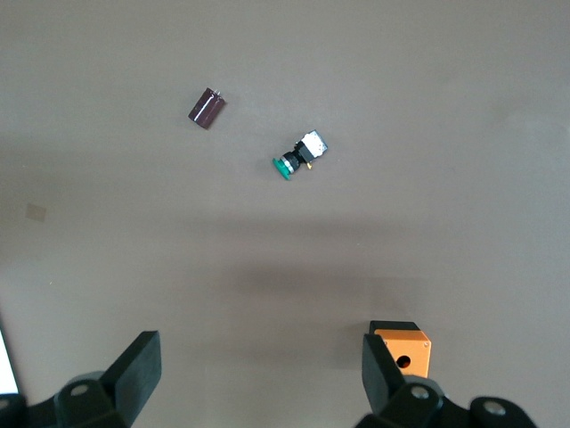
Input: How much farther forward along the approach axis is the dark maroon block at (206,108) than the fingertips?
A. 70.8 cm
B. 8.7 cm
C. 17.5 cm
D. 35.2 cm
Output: D.
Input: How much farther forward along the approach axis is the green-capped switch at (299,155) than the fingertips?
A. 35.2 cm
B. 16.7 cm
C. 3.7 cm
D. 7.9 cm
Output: A.
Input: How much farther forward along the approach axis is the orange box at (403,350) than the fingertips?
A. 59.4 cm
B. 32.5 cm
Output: B.
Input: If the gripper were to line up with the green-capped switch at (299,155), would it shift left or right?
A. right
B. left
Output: A.
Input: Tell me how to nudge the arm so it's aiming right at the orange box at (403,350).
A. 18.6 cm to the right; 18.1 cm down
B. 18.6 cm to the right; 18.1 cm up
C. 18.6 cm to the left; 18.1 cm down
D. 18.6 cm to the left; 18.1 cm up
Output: A.
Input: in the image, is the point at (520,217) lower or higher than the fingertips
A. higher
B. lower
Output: A.
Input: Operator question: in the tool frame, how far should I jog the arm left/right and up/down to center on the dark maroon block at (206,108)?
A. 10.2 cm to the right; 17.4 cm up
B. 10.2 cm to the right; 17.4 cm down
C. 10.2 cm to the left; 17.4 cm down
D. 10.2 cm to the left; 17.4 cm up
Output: D.
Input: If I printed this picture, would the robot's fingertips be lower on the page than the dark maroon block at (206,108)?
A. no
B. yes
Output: B.
